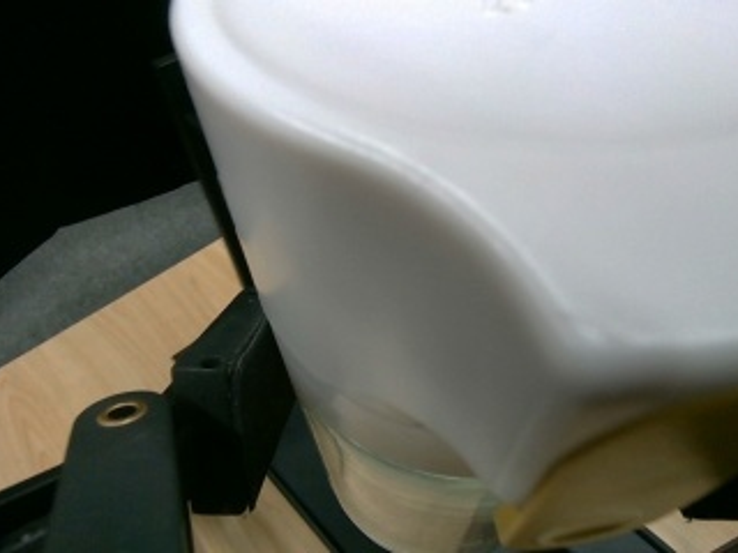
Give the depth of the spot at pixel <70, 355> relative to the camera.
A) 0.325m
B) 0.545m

B) 0.545m

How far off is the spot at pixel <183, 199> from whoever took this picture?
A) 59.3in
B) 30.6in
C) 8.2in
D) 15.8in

A) 59.3in

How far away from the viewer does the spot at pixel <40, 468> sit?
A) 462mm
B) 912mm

A) 462mm

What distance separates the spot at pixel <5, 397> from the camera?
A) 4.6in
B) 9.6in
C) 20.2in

C) 20.2in

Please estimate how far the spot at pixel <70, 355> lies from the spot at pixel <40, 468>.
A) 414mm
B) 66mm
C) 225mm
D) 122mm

D) 122mm

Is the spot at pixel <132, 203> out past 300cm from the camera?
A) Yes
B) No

B) No

